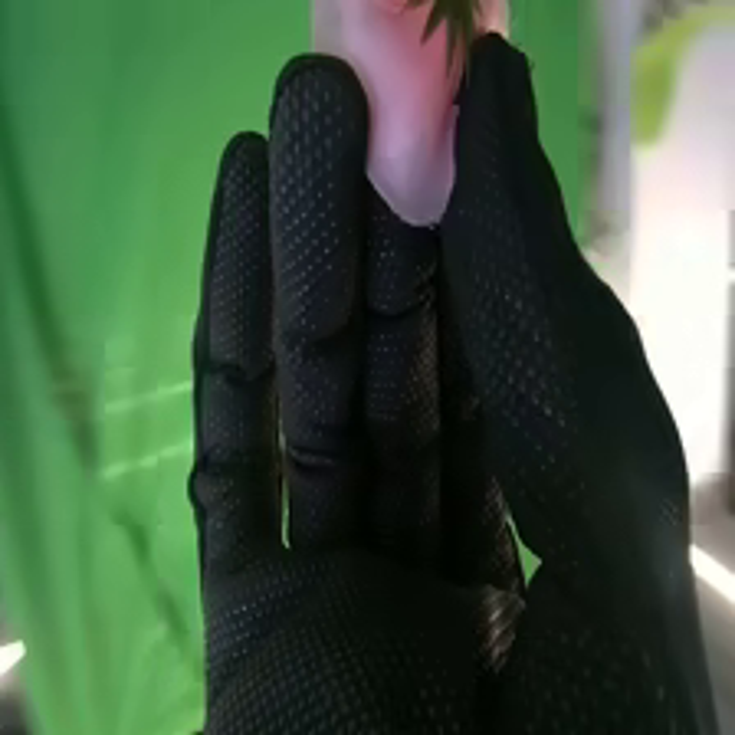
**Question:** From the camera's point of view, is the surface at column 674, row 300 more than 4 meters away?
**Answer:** no

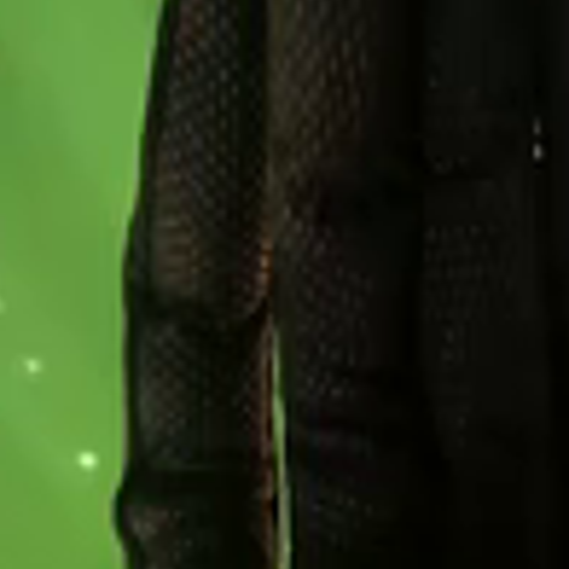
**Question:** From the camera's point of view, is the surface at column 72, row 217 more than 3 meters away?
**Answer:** no

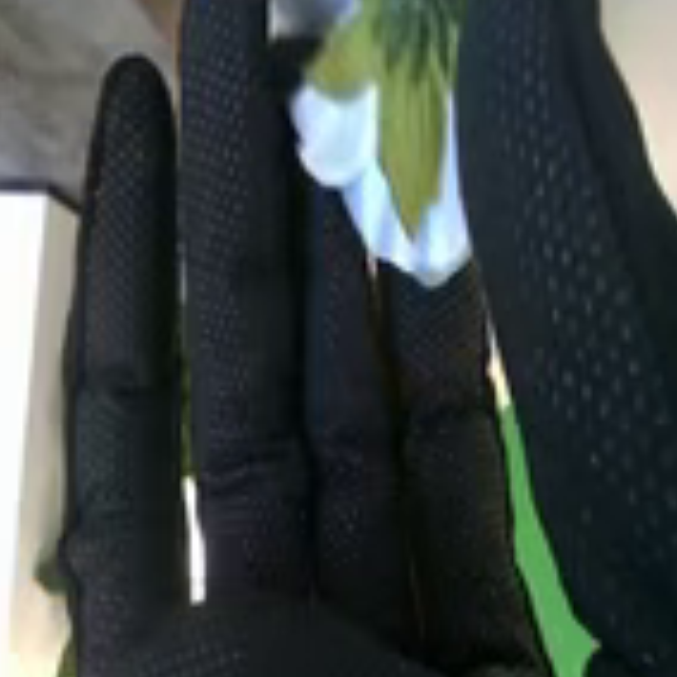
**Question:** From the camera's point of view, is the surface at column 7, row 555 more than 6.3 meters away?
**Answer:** no

